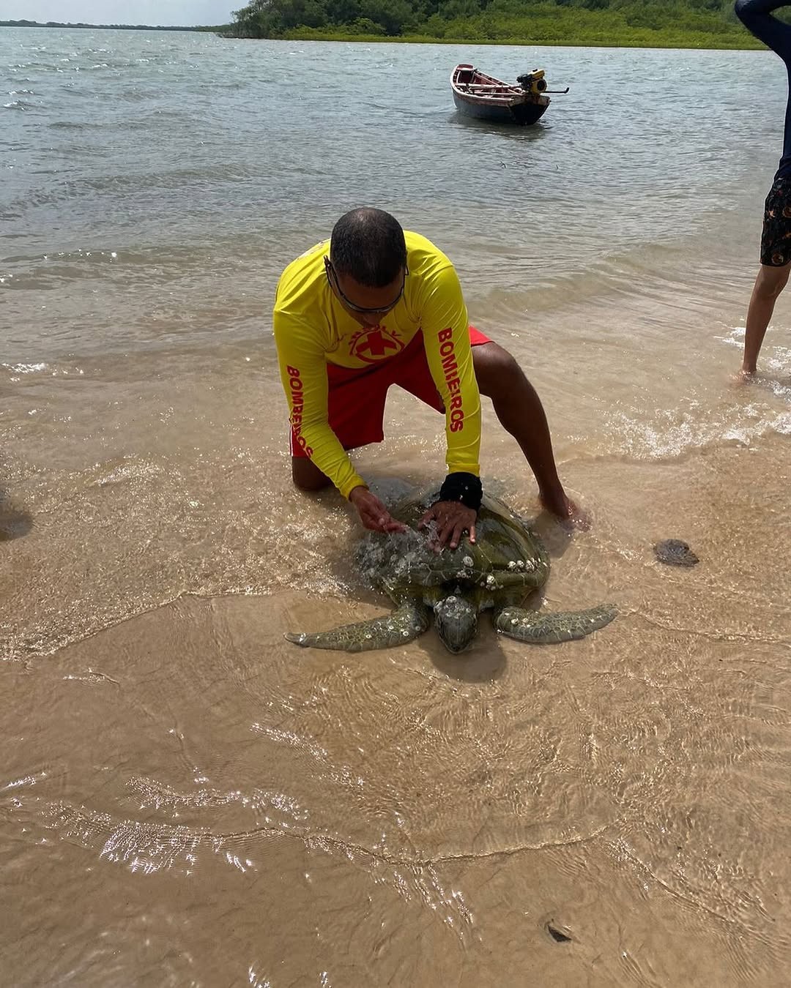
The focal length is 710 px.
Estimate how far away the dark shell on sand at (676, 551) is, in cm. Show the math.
Edges: (653, 551), (697, 555)
Physical span ≈ 18.8 cm
Span in the image = √((697 - 653)² + (555 - 551)²) = 44 px
Distance = focal length × physical span / span in the image = 710 × 18.8 / 44 = 303.4 cm
